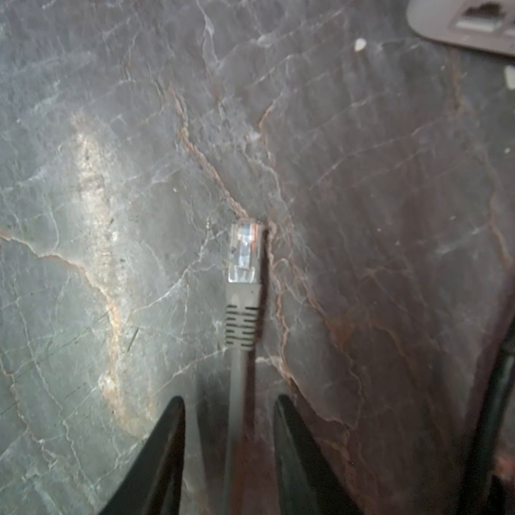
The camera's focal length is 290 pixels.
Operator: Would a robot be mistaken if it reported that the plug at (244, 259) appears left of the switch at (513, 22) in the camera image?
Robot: no
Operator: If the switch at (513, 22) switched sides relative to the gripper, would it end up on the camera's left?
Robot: yes
